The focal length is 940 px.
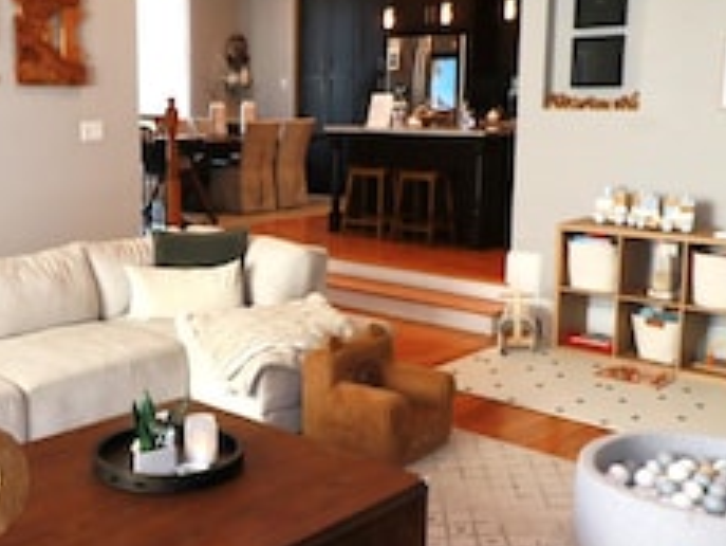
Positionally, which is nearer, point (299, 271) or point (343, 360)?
point (343, 360)

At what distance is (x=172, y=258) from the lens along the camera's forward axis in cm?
421

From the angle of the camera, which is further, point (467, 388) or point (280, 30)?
point (280, 30)

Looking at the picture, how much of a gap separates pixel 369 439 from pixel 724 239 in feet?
7.48

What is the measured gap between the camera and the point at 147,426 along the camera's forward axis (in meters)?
2.43

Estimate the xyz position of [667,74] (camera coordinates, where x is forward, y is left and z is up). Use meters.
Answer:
(5.07, -1.53, 1.02)

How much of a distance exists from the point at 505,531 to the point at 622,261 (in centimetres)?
239

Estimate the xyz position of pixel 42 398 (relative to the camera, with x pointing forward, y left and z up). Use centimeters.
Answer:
(327, 116, -45)

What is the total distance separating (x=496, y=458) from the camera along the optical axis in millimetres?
3758

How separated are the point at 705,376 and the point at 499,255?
8.13 feet

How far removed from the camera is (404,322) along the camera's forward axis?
6.08 metres

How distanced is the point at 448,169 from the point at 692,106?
2.64 m

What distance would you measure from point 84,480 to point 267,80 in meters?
8.95

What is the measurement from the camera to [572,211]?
18.0 feet

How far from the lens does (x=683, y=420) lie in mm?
4289

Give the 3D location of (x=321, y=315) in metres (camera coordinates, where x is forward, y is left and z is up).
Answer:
(3.87, 0.18, -0.18)

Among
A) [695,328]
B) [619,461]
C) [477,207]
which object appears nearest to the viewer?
[619,461]

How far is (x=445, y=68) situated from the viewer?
931cm

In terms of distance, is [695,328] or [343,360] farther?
[695,328]

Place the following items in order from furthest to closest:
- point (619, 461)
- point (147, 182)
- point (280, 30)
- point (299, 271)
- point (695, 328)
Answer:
point (280, 30) → point (147, 182) → point (695, 328) → point (299, 271) → point (619, 461)

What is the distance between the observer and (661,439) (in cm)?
316

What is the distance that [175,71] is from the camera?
10.5 meters

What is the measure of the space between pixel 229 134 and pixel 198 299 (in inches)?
208
